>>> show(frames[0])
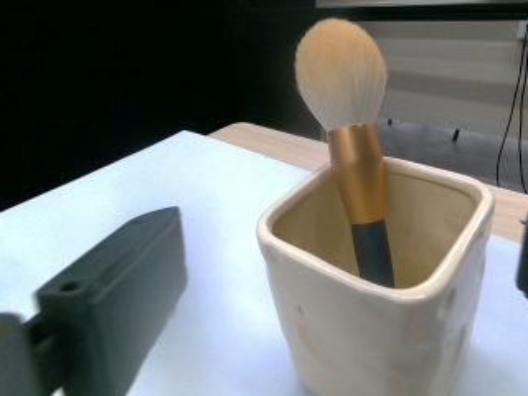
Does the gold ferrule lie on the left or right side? Right.
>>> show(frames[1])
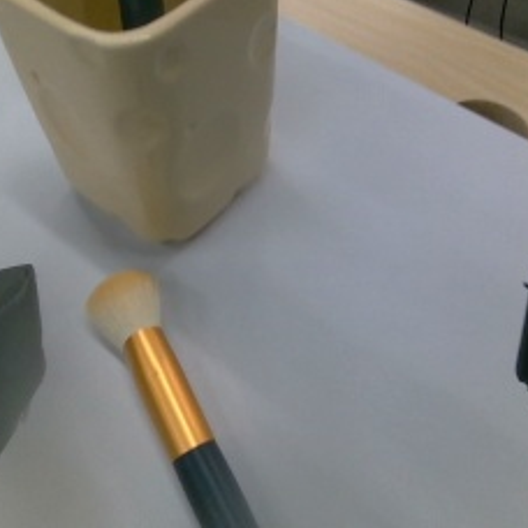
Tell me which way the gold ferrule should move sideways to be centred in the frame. Right.
